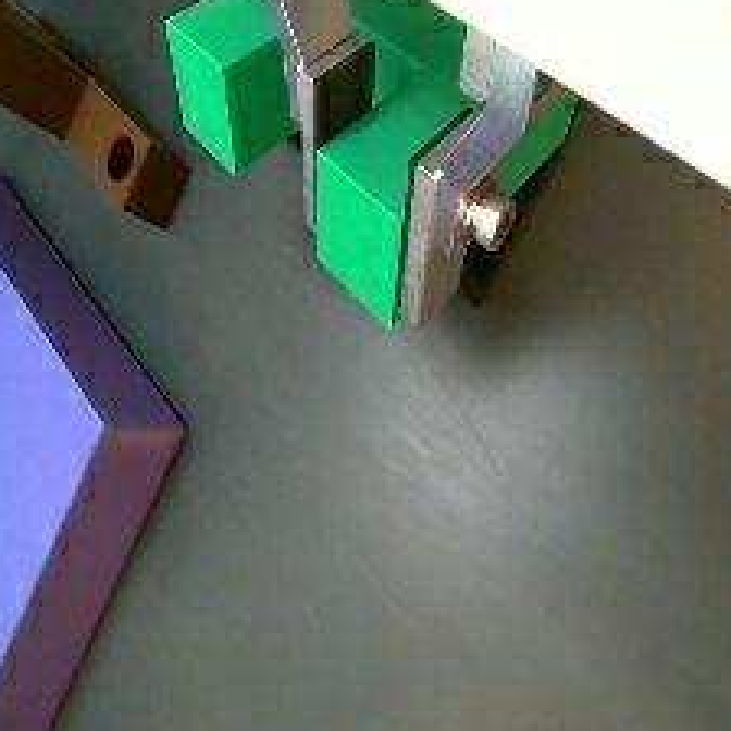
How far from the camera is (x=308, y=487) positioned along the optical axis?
23.1 centimetres

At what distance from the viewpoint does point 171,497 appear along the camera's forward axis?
0.852 ft

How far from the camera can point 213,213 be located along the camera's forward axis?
0.265m

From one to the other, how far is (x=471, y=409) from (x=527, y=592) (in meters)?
0.055

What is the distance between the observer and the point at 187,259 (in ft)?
0.883

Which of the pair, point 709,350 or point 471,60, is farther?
point 709,350

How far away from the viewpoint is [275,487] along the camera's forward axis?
0.778 feet

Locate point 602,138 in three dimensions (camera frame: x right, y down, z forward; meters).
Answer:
(0.090, -0.065, 0.195)

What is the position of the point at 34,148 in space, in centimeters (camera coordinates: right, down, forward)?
(-22.1, -10.9, 32.8)

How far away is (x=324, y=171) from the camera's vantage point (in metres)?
0.142

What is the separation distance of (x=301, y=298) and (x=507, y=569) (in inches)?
4.91

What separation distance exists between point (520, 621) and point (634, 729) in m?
0.043

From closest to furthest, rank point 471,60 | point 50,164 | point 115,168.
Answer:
point 471,60 → point 115,168 → point 50,164

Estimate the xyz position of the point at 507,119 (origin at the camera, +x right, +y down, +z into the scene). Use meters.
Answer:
(0.029, -0.038, 0.105)

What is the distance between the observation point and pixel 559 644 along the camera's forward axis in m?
0.187

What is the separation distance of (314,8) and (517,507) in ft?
0.482

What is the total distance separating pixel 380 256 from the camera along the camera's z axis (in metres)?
0.140

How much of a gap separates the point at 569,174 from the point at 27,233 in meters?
0.300

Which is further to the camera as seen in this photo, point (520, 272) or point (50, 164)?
point (50, 164)

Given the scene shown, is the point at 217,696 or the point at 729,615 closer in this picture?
the point at 729,615

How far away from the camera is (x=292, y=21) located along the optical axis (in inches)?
4.90

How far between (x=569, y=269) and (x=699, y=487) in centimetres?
7.1

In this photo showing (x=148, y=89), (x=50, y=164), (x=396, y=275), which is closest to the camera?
(x=396, y=275)
